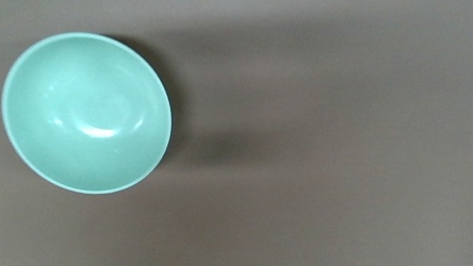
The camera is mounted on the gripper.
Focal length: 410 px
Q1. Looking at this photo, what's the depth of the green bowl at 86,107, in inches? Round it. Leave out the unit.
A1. 15

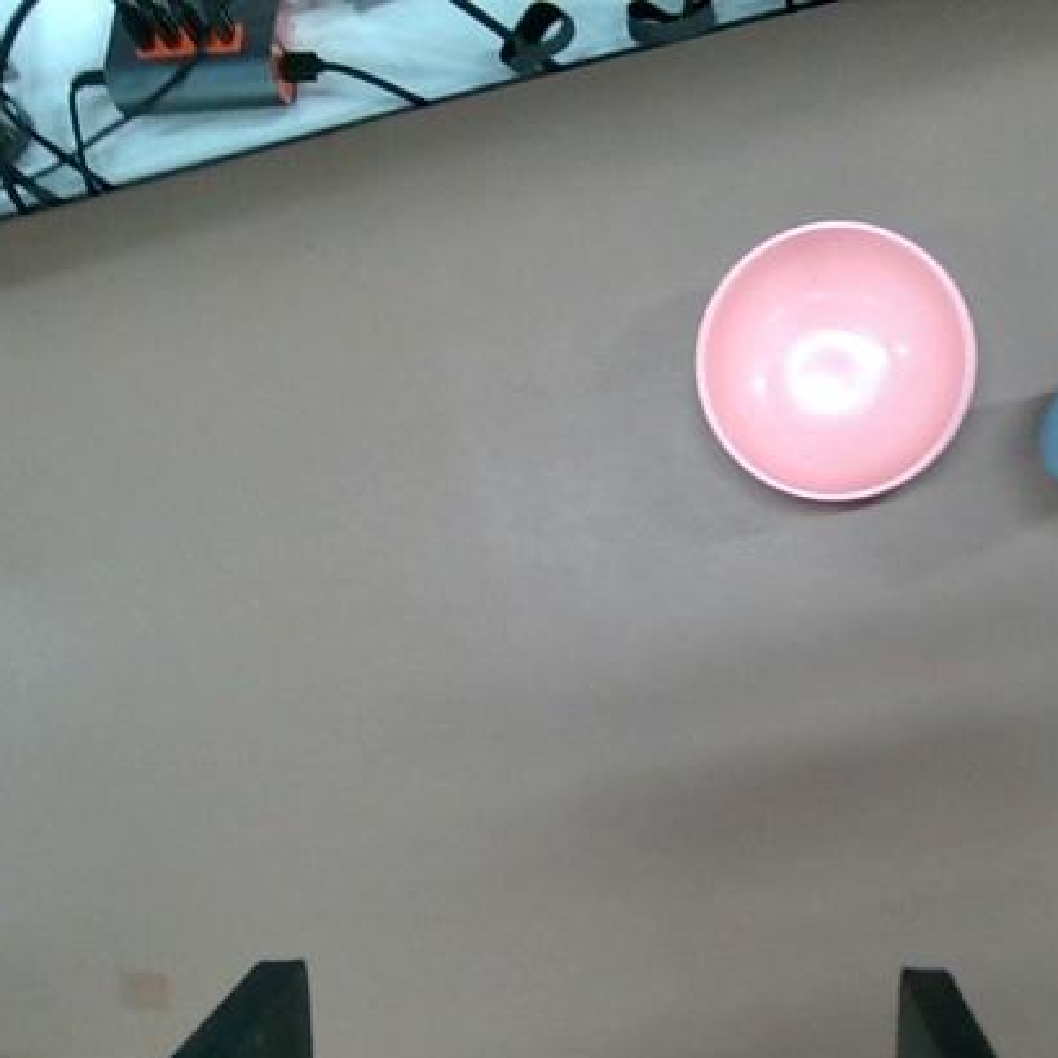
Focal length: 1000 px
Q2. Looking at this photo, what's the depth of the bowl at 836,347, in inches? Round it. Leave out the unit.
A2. 21

